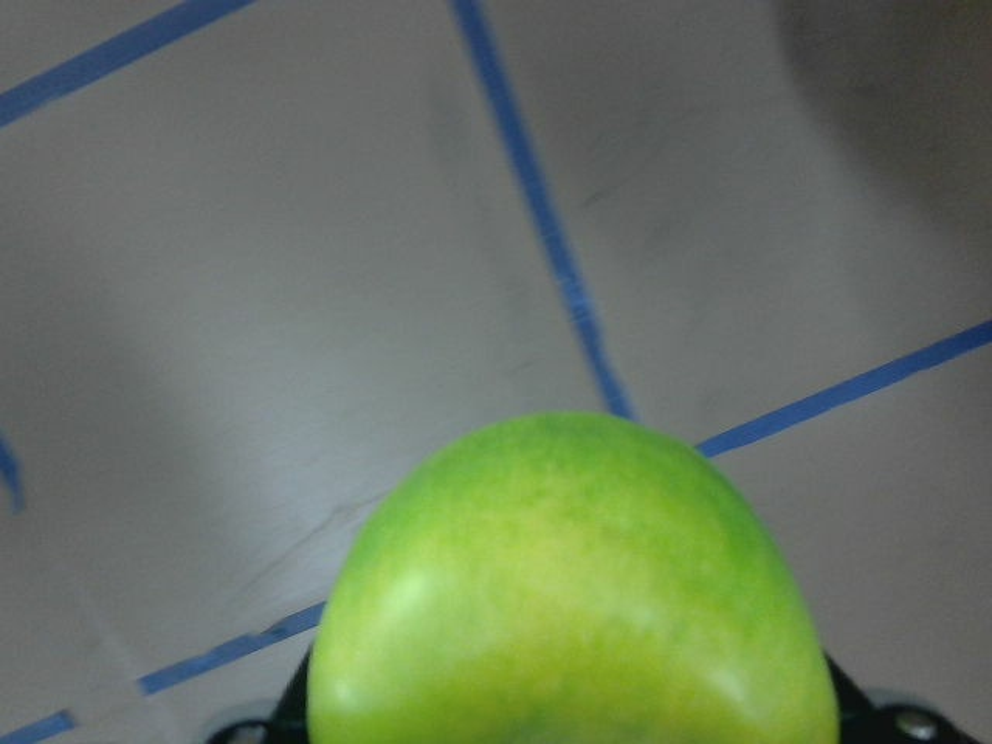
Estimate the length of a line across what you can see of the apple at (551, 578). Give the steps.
Physical size: about 7.4 cm
Endpoints: (340, 578), (791, 578)
Apparent size = 791 - 340 = 451 px
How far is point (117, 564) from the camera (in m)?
0.32
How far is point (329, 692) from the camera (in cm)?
10.5
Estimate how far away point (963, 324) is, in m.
0.32
